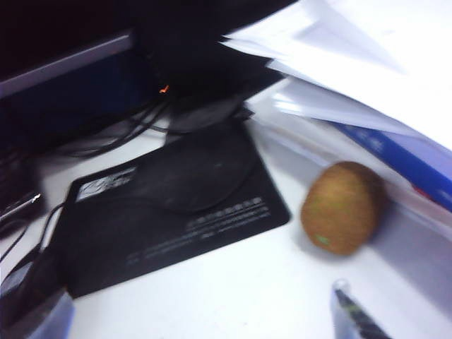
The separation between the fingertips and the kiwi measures 158 millimetres.
